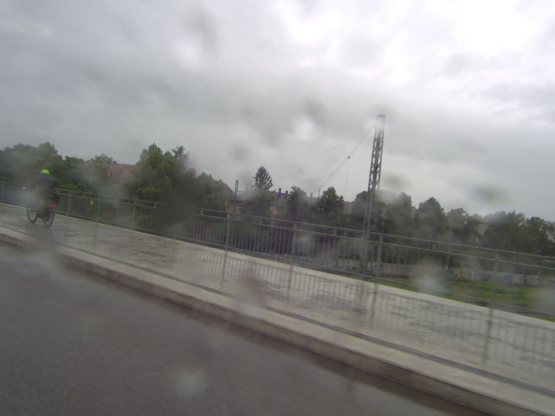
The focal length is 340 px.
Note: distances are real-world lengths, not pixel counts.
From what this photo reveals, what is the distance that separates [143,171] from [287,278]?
6626 centimetres

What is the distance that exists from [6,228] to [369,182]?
631 inches

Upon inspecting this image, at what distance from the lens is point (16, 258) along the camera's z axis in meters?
7.11

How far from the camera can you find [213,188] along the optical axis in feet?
249

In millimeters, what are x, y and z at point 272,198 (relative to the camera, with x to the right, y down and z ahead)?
(-1147, -2136, 78555)

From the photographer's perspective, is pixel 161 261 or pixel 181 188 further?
pixel 181 188

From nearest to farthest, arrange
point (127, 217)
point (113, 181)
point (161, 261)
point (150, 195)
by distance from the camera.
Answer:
point (161, 261) → point (127, 217) → point (150, 195) → point (113, 181)

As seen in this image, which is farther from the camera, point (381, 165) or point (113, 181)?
point (113, 181)

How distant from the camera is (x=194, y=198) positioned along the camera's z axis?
2926 inches

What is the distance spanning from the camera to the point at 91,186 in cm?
5819

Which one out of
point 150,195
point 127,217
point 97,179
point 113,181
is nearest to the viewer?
point 127,217

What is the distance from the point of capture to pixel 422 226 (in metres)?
77.2

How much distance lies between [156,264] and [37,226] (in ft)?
21.3

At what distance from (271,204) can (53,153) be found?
4628cm

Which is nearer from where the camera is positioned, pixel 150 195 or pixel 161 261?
pixel 161 261

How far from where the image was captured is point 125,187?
67611mm

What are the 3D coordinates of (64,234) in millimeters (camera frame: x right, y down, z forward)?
(-6280, 765, 10150)

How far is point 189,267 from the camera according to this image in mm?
7396

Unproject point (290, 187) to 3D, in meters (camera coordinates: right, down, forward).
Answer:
(2.63, -3.90, 67.33)

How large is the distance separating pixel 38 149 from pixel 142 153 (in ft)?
67.3

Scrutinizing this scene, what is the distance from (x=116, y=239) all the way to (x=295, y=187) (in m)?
58.5

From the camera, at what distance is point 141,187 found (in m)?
67.4

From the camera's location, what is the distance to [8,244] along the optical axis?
854 cm
